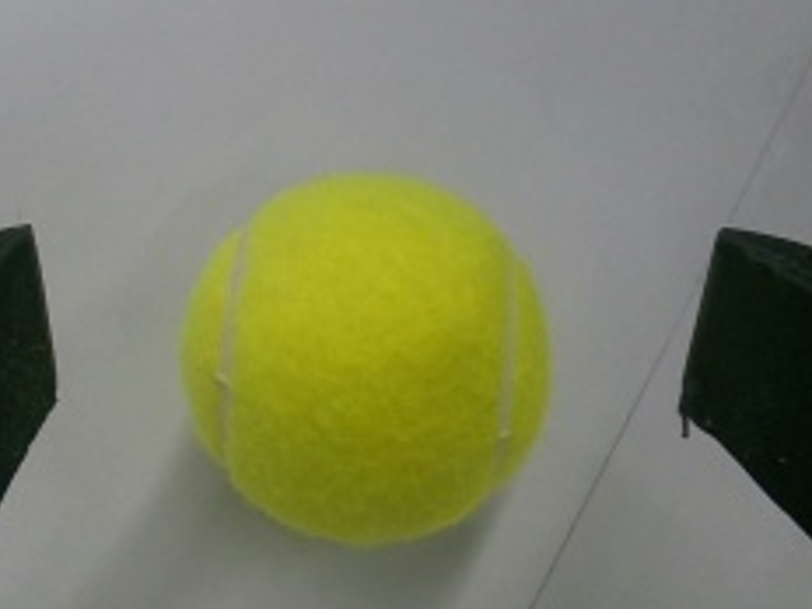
- What gripper opening do I need for the yellow tennis ball near (365,362)?
- Around 0.06 m.
- Tell me the distance between the camera and the yellow tennis ball near (365,362).
- Around 0.11 m.
